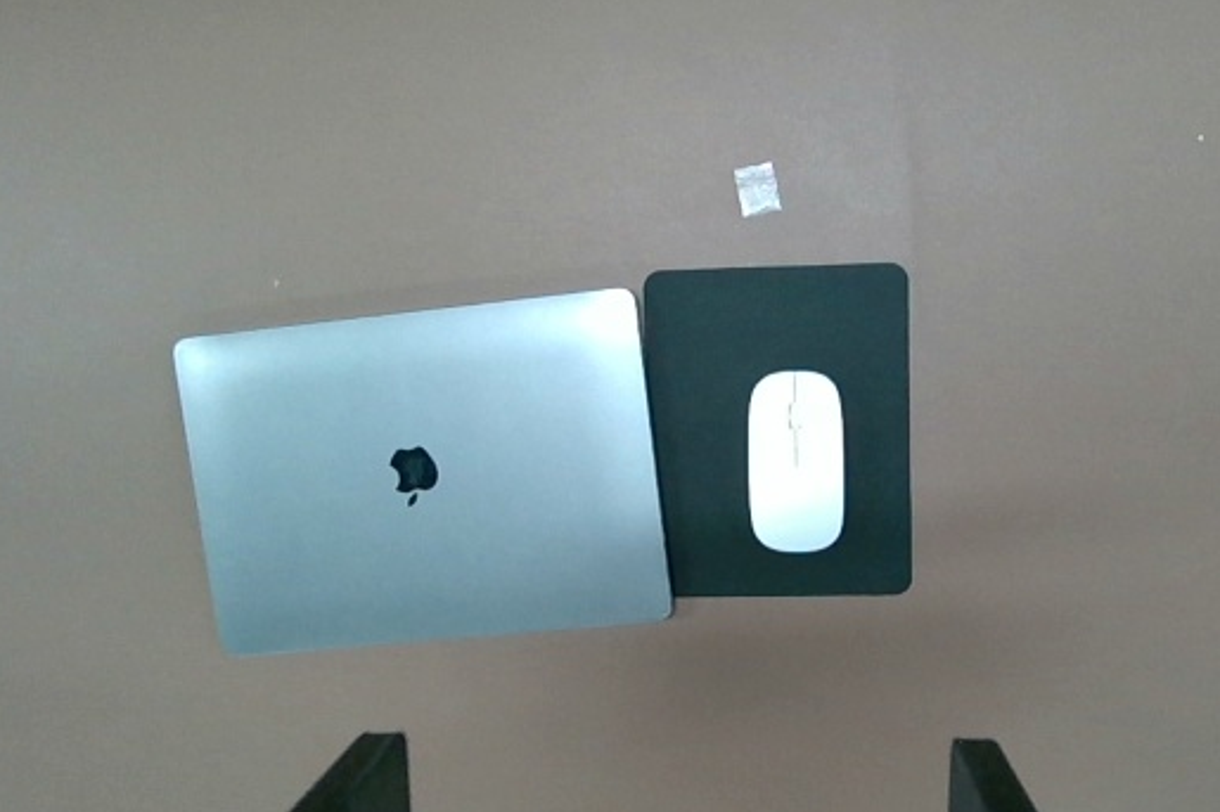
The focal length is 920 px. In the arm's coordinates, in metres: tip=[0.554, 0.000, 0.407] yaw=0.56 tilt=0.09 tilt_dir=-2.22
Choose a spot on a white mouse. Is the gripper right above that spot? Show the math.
White mouse: pixel (792, 403)
Where the gripper would land: (776, 435)
Offset right in the image ≈ 0.009 m
Offset up in the image ≈ 0.019 m
Image right, in the arm's axes = (cos(yaw), sin(yaw)) = (cos(0.56), sin(0.56)) = (0.847, 0.531)
Image up, in the arm's axes = (-sin(yaw), cos(yaw)) = (-0.531, 0.847)
Move = offset right · image right + offset up · image up = 0.009 · (0.847, 0.531) + 0.019 · (-0.531, 0.847) = (-0.002, 0.021) m
New position = tip + move = (0.554, 0.000) + (-0.002, 0.021) = (0.552, 0.021) m
Length of the move = √((-0.002)² + 0.021²) = 0.021 m
Lined up (within 0.02 m)? 0.021 ≥ 0.02, so no
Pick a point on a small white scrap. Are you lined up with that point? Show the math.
Small white scrap: pixel (756, 178)
Where the gripper would land: (776, 435)
Offset right in the image ≈ -0.010 m
Offset up in the image ≈ 0.156 m
Image right, in the arm's axes = (cos(yaw), sin(yaw)) = (cos(0.56), sin(0.56)) = (0.847, 0.531)
Image up, in the arm's axes = (-sin(yaw), cos(yaw)) = (-0.531, 0.847)
Move = offset right · image right + offset up · image up = -0.010 · (0.847, 0.531) + 0.156 · (-0.531, 0.847) = (-0.091, 0.127) m
New position = tip + move = (0.554, 0.000) + (-0.091, 0.127) = (0.463, 0.127) m
Length of the move = √((-0.091)² + 0.127²) = 0.156 m
Lined up (within 0.02 m)? 0.156 ≥ 0.02, so no
